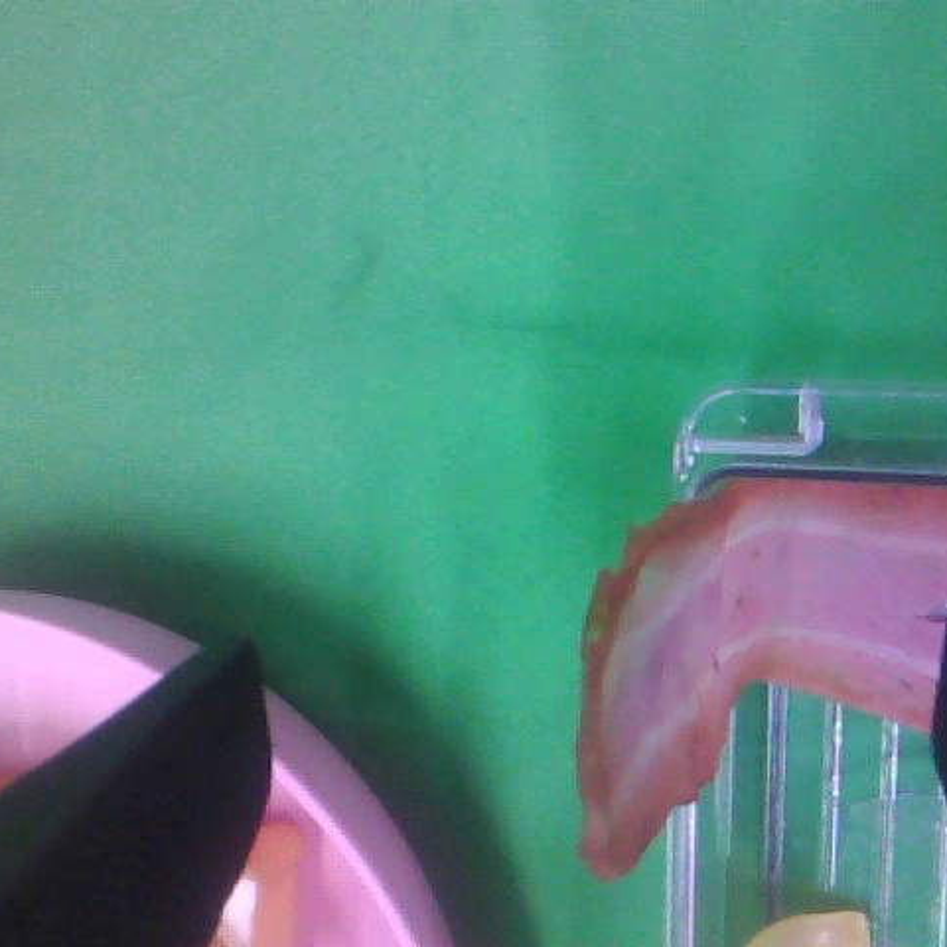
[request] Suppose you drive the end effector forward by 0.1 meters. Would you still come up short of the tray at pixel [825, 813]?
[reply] no
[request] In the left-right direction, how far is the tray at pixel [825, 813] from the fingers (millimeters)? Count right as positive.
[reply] 51
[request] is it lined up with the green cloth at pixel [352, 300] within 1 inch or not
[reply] no
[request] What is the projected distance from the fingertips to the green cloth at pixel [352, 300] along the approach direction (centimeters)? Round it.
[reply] 11
